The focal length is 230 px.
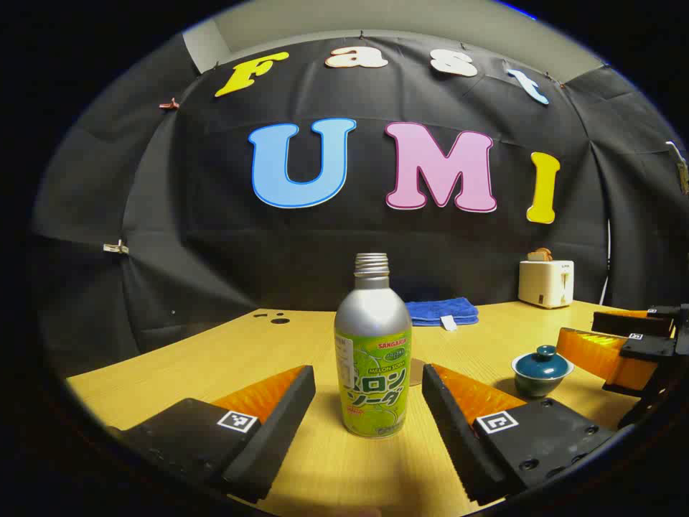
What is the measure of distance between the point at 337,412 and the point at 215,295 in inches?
25.63

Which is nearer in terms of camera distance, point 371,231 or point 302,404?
point 302,404

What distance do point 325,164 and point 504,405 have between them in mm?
670

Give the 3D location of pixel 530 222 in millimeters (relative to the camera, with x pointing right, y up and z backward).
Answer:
(632, 149, -590)

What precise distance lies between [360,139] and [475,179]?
37.1cm

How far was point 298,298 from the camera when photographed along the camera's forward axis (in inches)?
28.19

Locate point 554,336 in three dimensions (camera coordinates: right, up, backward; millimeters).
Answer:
(451, -193, -312)

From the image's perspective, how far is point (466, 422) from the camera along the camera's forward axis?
5.7 centimetres

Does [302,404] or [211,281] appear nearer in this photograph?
[302,404]

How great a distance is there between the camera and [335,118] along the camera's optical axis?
577mm

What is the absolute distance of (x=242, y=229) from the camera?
0.656 metres

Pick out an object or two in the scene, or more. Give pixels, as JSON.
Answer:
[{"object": "water bottle", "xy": [372, 350]}]

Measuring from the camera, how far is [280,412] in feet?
0.247

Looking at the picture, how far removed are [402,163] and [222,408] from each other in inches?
26.68

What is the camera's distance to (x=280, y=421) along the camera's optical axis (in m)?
0.070

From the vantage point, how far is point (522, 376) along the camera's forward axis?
0.156 m

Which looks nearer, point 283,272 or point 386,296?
point 386,296

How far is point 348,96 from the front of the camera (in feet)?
1.832
